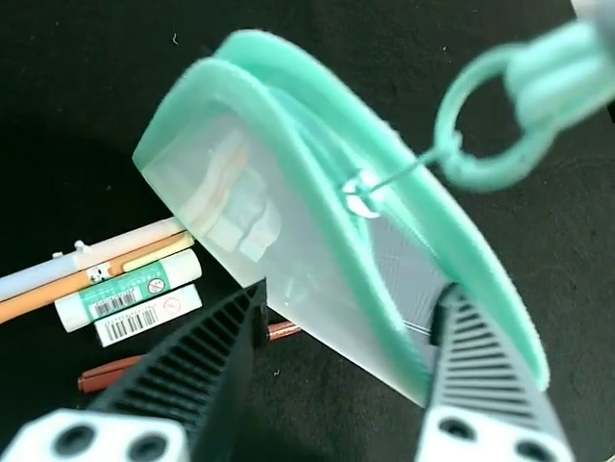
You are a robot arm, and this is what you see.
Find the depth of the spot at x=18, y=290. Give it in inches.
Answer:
Somewhere near 8.9 in.
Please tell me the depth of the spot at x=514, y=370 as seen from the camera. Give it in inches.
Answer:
3.6 in, roughly.
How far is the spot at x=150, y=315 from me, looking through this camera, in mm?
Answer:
I'd estimate 250 mm.
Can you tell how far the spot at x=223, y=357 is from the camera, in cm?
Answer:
It's roughly 10.0 cm from the lens.
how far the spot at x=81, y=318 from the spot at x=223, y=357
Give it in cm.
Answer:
I get 17.1 cm.
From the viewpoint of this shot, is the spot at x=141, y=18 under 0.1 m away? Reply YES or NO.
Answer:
NO.
